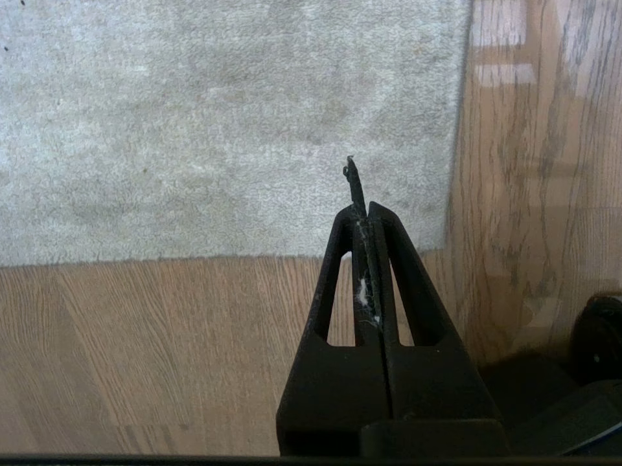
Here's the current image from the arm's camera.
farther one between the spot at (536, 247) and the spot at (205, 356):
The spot at (205, 356)
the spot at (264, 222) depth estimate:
48.0 cm
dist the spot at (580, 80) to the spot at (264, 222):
36.3 cm
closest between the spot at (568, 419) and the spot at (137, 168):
The spot at (568, 419)
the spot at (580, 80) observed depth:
41.4 cm
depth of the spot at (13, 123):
46.0 cm
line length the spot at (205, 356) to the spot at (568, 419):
43.2 cm
